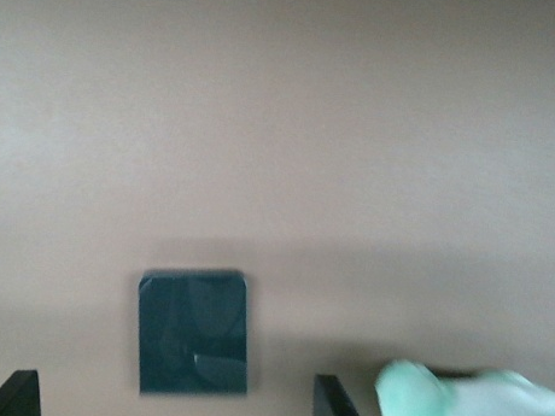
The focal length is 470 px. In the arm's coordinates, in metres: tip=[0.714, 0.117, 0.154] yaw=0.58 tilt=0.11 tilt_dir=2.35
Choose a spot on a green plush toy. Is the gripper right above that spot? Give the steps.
Green plush toy: at (474, 414)
Spot straight below the gripper: (199, 299)
Error right in the image ≈ 0.150 m
Error up in the image ≈ -0.049 m
Image right, in the arm's axes = (cos(yaw), sin(yaw)) = (cos(0.58), sin(0.58)) = (0.836, 0.548)
Image up, in the arm's axes = (-sin(yaw), cos(yaw)) = (-0.548, 0.836)
Move = error right · image right + error up · image up = 0.150 · (0.836, 0.548) + (-0.049) · (-0.548, 0.836) = (0.152, 0.041) m
New position = tip + move = (0.714, 0.117) + (0.152, 0.041) = (0.866, 0.158) m
Length of the move = √(0.152² + 0.041²) = 0.157 m
Lined up (within 0.02 m)? 0.157 ≥ 0.02, so no
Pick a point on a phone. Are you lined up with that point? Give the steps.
Phone: at (193, 332)
Spot straight below the gripper: (199, 299)
Error right in the image ≈ -0.003 m
Error up in the image ≈ -0.023 m
Image right, in the arm's axes = (cos(yaw), sin(yaw)) = (cos(0.58), sin(0.58)) = (0.836, 0.548)
Image up, in the arm's axes = (-sin(yaw), cos(yaw)) = (-0.548, 0.836)
Move = error right · image right + error up · image up = -0.003 · (0.836, 0.548) + (-0.023) · (-0.548, 0.836) = (0.010, -0.021) m
New position = tip + move = (0.714, 0.117) + (0.010, -0.021) = (0.724, 0.096) m
Length of the move = √(0.010² + (-0.021)²) = 0.023 m
Lined up (within 0.02 m)? 0.023 ≥ 0.02, so no
